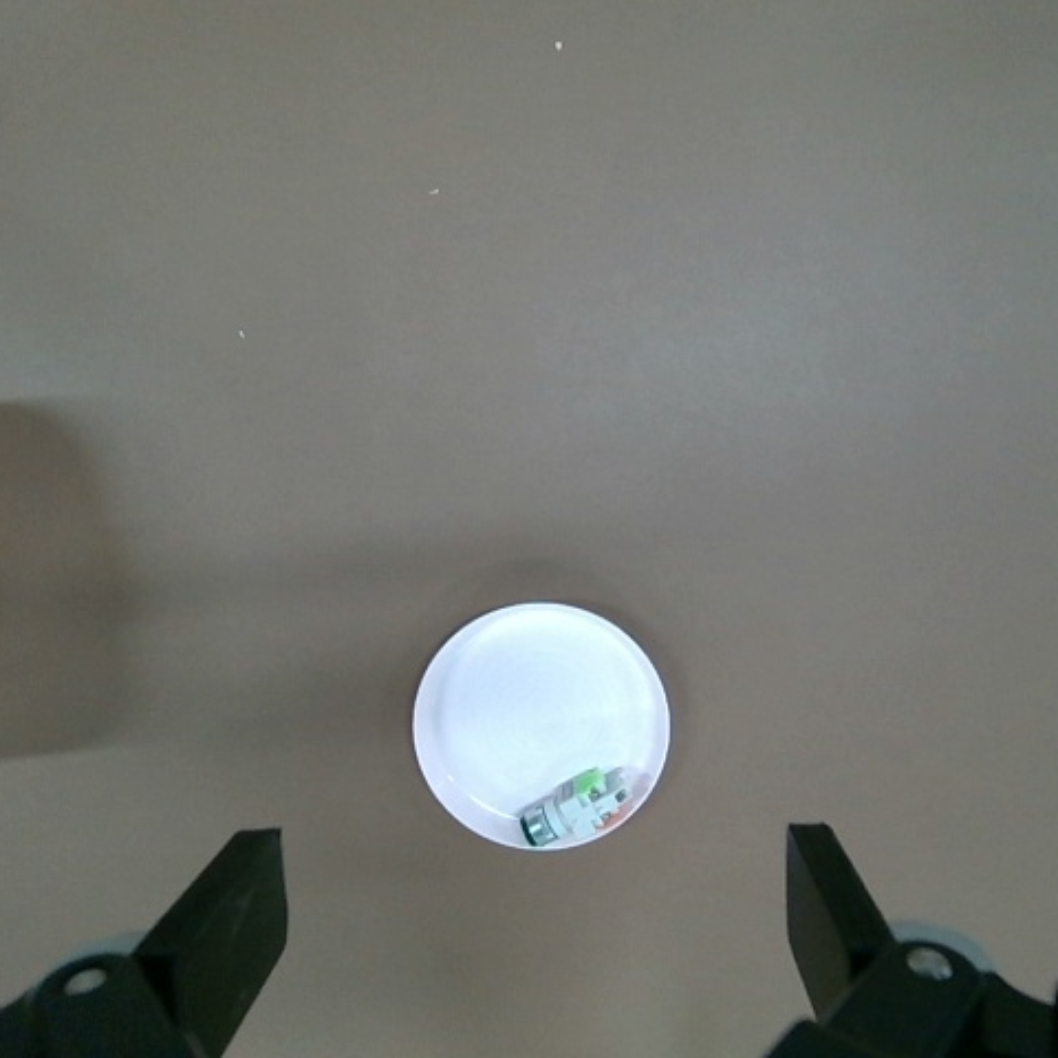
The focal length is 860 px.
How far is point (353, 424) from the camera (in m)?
0.601
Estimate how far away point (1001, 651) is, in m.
0.624
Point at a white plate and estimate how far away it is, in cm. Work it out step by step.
Location: (538, 693)
Opposite edges: (417, 756), (663, 686)
Span in the image = sqrt((663 - 417)^2 + (756 - 686)^2) = 256 px
Real span ≈ 18.4 cm
Distance from the camera = focal length * real span / span in the image = 860 * 18.4 / 256 = 61.8 cm
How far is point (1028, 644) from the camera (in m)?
0.624
